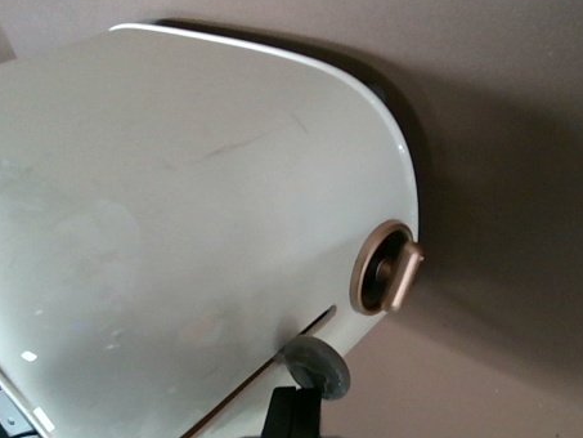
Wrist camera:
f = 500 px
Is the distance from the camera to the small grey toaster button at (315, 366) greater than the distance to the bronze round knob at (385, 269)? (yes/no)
no

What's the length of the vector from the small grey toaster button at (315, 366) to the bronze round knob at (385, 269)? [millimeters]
Around 58 millimeters, point to point.

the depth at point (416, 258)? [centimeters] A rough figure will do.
About 19 centimeters from the camera.

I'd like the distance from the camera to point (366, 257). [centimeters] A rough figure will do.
The depth is 18 centimeters.

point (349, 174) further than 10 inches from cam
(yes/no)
no

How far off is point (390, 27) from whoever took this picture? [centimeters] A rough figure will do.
That's 19 centimeters.

